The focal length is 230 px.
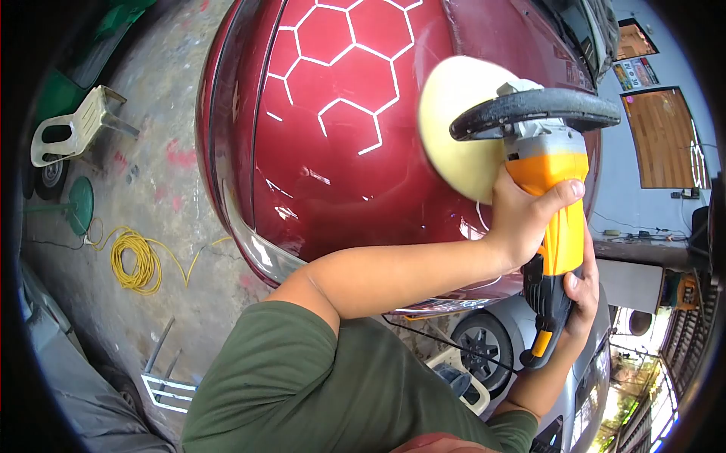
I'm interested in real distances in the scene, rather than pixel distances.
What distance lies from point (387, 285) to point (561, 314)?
21.9cm

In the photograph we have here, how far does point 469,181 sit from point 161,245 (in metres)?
1.51

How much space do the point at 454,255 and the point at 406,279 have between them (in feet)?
0.19

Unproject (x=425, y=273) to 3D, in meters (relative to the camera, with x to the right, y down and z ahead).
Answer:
(0.059, 0.046, 0.245)

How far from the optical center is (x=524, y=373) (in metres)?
0.29

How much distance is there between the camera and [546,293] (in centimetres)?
20.1

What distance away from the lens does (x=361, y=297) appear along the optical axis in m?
0.27

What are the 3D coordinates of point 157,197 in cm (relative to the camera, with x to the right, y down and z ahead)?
(-125.9, -19.9, 92.5)

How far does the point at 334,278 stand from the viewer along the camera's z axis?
10.56 inches

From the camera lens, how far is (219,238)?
1.14m

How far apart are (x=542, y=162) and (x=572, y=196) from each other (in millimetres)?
44

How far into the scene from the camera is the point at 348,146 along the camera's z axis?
20.10 inches

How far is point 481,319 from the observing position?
165.3 centimetres

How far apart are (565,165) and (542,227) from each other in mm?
67

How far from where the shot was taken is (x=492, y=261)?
21.9 cm

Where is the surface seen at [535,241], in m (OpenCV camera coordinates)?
(0.160, 0.011, 0.187)

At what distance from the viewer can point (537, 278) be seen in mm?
211
